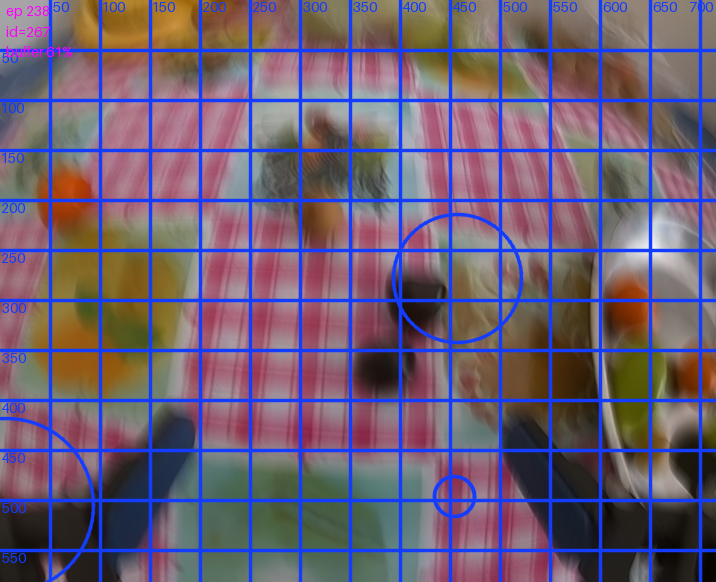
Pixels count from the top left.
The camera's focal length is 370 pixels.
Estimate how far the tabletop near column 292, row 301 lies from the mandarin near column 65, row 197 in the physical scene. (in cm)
15.5 centimetres.
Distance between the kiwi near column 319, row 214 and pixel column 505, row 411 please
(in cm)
13.1 centimetres.
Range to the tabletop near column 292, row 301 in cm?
17.7 centimetres.
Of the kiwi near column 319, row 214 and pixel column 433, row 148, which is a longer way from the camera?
Pixel column 433, row 148.
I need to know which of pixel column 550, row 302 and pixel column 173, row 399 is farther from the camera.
Pixel column 550, row 302.
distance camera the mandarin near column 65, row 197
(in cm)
16.3 centimetres.
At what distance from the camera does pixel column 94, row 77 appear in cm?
25.4 centimetres.
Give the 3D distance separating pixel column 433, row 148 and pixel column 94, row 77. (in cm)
33.8 centimetres.
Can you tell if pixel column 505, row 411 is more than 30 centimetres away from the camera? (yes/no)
No.
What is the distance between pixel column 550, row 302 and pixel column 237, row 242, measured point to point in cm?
17.6 centimetres.
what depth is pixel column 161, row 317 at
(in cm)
16.8 centimetres.
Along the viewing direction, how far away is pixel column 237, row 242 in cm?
18.8 centimetres.
